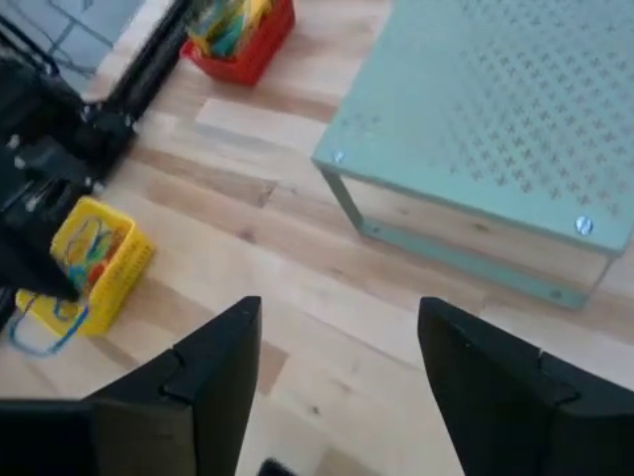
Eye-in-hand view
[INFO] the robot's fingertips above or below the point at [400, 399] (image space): Above.
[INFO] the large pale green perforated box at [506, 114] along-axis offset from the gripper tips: 21.3 centimeters.
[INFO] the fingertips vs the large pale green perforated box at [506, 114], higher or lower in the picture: Lower.
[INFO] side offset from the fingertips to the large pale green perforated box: 13.2 centimeters right.
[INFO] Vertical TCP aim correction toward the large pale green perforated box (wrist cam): Up.
